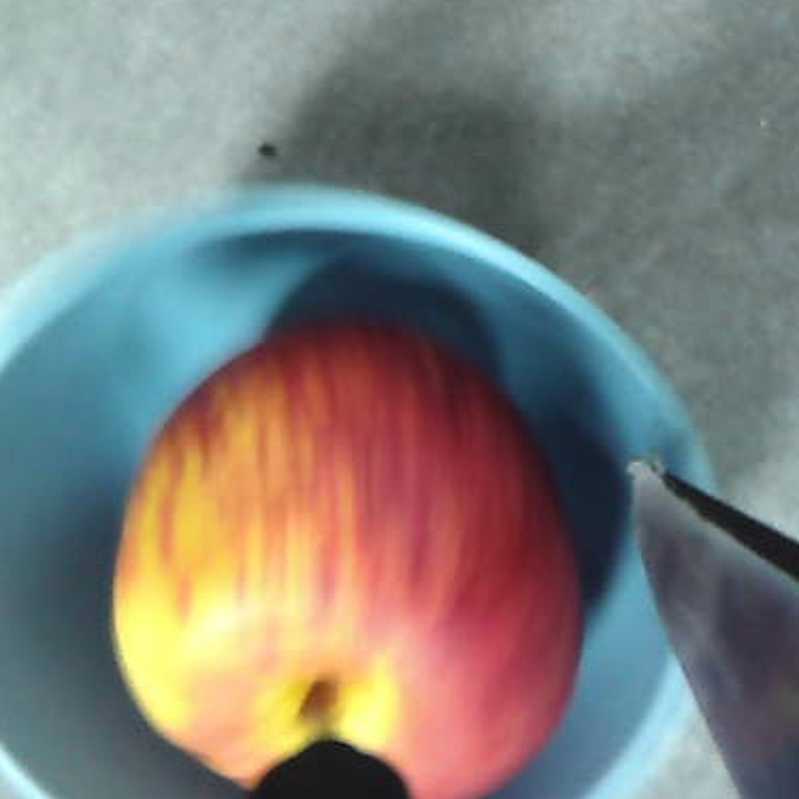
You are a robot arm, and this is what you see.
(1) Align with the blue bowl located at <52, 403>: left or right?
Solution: The side of the gripper that the blue bowl located at <52, 403> is on is the left.
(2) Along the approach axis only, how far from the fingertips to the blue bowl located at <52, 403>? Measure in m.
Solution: To be level with the blue bowl located at <52, 403>, the gripper must still advance 0.035 meters.
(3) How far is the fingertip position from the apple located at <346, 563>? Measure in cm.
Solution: The apple located at <346, 563> is located 1.1 centimeters from the end effector's fingertips.
